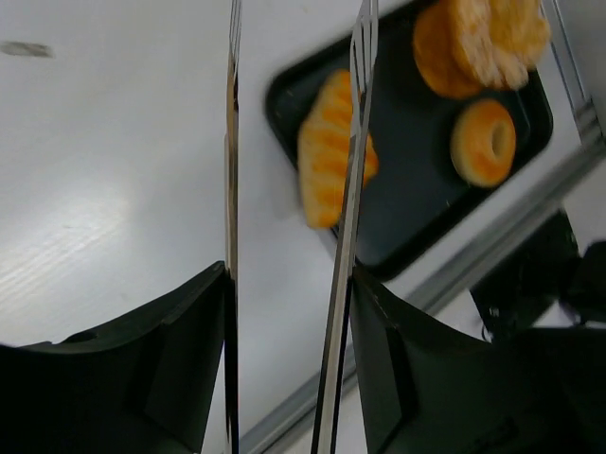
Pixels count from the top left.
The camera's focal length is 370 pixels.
- Depth check: is point (481, 18) in front of point (594, 223) from the camera's point of view? Yes or no?
= Yes.
- Point (508, 246) further away than the croissant at (322, 161)? Yes or no?
= Yes.
- From the camera, how far is point (276, 40) in mm? Digits only.
= 352
- How far is point (413, 95) from me, looking through this camera in mm? Digits only.
= 416
- Taking depth into account, what's the distance between the croissant at (322, 161) and point (481, 18) in mm? Digits only.
= 208
- Is point (281, 386) further away from the camera than point (199, 310)? Yes or no?
= Yes.
- What's the as-the-crow-flies distance from point (508, 246) to point (594, 223) in mm? Digits only.
= 186
